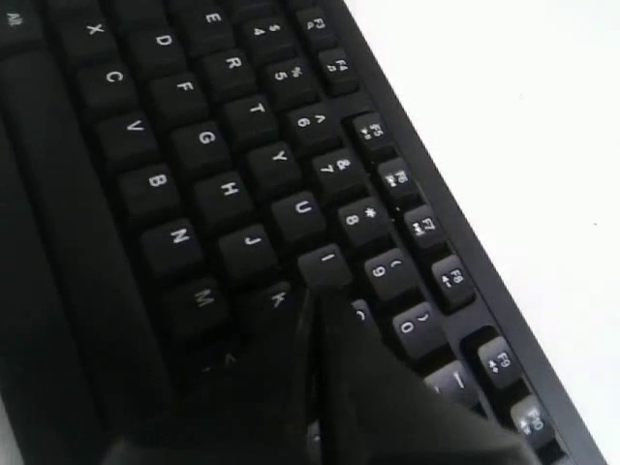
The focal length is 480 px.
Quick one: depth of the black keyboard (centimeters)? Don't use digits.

Fifteen centimetres

